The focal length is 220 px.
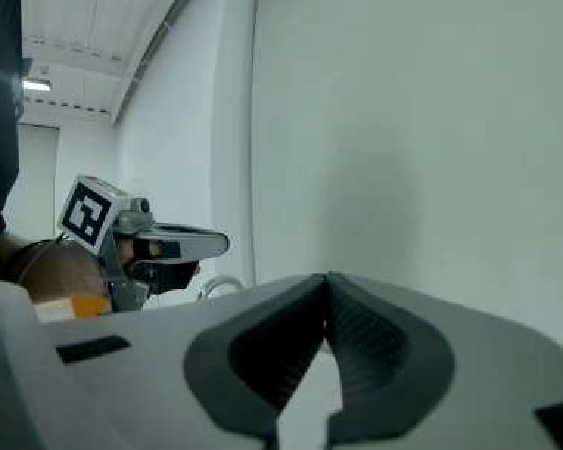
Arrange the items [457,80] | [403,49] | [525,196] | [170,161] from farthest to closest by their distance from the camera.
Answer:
[170,161]
[403,49]
[457,80]
[525,196]

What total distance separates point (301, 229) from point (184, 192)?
0.580 meters

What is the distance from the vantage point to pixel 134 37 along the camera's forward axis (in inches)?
62.37

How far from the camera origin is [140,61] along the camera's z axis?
1769 millimetres

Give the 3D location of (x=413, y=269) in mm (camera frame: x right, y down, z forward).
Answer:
(305, 119, 482)

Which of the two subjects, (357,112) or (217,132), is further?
(217,132)

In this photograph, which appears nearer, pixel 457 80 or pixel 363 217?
pixel 457 80

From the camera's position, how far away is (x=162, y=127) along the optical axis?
125.4 centimetres

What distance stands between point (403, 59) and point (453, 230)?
0.446 m

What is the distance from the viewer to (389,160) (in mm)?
483

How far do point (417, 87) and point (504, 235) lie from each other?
1.294 feet

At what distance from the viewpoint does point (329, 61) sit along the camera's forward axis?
1.836ft

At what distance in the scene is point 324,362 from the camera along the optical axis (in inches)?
22.63

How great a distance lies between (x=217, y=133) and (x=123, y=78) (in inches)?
95.83

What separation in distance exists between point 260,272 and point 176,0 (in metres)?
2.063

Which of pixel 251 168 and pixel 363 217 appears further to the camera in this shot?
pixel 251 168

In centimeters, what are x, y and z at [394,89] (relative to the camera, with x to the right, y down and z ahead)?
(27.9, -33.2, 43.8)

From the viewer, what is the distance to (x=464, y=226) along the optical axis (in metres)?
0.385

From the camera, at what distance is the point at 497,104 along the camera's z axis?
28.0 centimetres

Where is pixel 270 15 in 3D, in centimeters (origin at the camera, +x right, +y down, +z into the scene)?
(-9.6, -92.9, 73.5)

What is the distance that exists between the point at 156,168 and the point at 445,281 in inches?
61.00

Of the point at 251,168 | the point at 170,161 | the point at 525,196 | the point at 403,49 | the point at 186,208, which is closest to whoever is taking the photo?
the point at 525,196

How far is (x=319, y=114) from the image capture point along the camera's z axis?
0.618 metres
